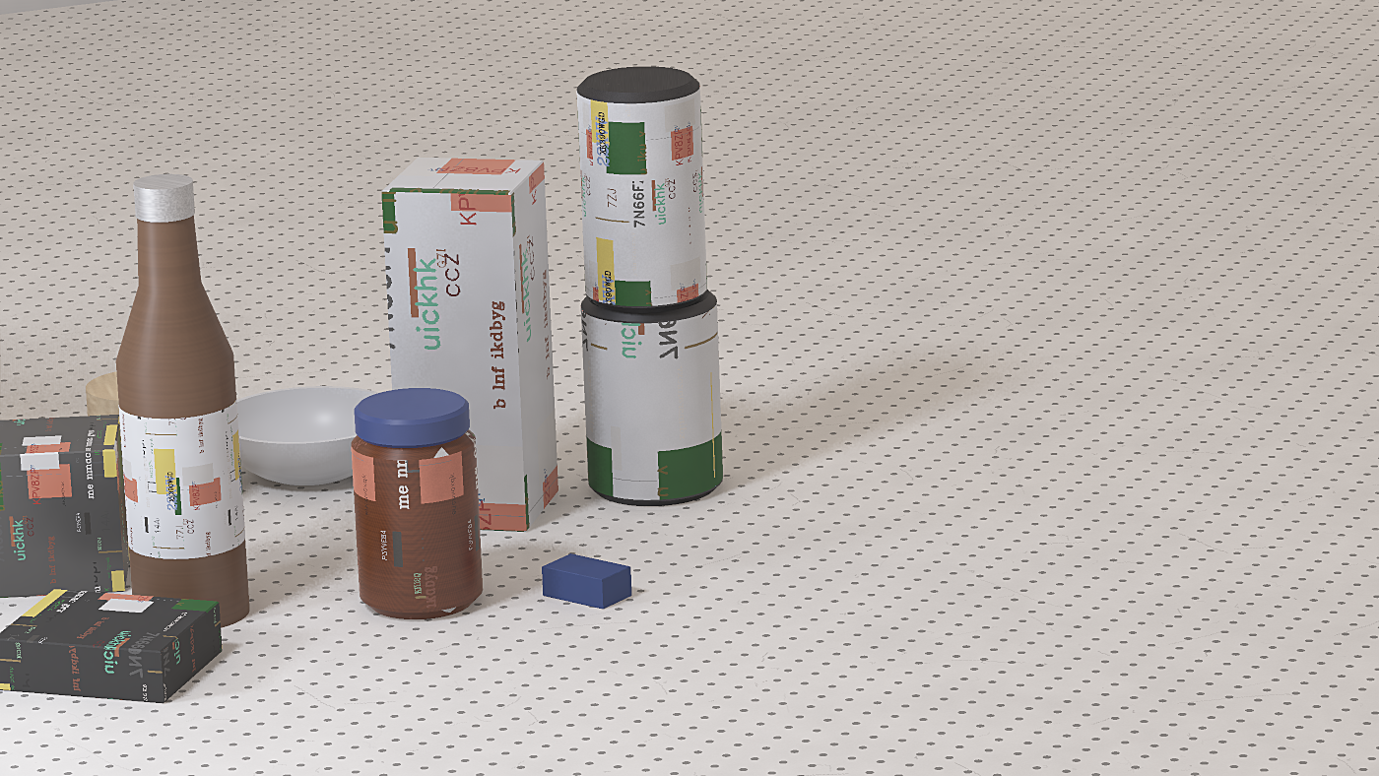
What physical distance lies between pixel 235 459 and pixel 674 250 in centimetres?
28.1

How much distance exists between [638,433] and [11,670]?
403 millimetres

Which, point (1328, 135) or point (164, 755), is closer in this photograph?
point (164, 755)

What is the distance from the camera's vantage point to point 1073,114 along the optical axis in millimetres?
3671

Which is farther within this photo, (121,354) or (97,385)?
(97,385)

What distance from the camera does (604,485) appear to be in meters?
2.896

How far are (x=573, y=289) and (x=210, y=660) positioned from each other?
26.60 inches

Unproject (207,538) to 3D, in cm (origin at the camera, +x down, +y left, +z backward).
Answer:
(7.7, 24.6, -271.1)

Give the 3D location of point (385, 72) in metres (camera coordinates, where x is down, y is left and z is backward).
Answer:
(-0.229, 0.220, -3.857)

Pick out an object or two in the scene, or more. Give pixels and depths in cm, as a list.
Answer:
- box (109, 645): 262.7 cm
- jar (416, 503): 270.5 cm

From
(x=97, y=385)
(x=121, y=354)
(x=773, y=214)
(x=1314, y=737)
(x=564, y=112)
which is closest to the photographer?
(x=1314, y=737)

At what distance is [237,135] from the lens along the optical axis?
3.696 metres

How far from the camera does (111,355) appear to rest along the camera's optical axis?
125.99 inches

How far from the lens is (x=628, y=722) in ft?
8.459

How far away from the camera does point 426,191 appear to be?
2.812 meters

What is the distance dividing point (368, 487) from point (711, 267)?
0.662m

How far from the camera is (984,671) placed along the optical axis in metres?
2.629

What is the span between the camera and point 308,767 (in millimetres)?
2535
